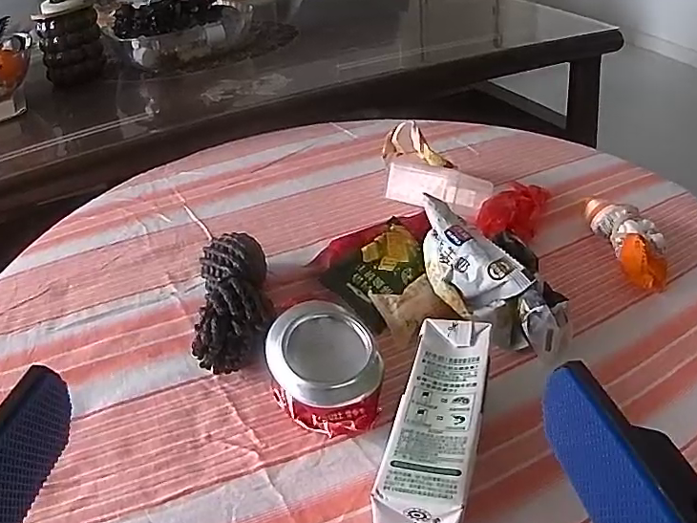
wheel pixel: Wheel not visible.
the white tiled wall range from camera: Can't see any white tiled wall.
